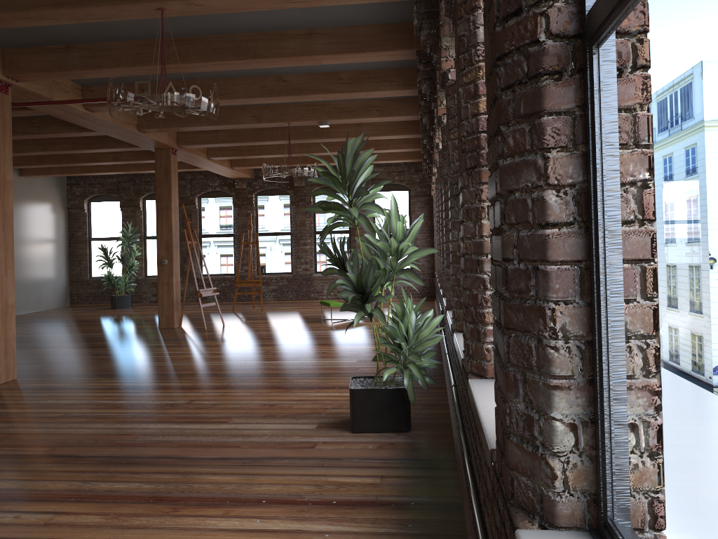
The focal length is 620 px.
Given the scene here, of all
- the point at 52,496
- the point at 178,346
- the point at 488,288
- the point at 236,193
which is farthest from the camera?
the point at 236,193

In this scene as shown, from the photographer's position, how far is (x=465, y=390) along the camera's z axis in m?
3.08

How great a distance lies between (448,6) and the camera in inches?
123

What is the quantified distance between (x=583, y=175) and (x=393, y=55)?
4998 mm

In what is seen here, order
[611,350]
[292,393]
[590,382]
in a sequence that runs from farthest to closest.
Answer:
[292,393], [590,382], [611,350]

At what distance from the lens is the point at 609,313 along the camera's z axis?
118 cm

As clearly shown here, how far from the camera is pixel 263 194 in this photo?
1558cm

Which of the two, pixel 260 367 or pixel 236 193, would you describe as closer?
pixel 260 367

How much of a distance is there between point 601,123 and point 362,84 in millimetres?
6377

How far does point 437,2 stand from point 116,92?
7.70 ft

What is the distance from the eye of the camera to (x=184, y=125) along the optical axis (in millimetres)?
5079

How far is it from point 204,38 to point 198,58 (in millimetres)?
206

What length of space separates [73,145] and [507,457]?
435 inches

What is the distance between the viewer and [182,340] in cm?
917

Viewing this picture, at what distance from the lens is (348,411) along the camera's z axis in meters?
4.88

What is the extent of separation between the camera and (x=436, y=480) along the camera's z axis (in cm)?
339

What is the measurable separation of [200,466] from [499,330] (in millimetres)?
2780

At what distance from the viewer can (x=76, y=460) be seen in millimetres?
3889

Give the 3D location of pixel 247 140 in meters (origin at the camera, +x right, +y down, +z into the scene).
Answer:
(-1.89, -1.69, 10.51)

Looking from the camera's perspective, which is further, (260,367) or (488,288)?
(260,367)

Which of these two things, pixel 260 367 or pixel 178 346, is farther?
pixel 178 346

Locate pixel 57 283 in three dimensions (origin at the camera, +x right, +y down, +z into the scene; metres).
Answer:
(-7.50, 1.07, 15.43)

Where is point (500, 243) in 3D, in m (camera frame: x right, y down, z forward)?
(0.33, 0.01, 1.43)
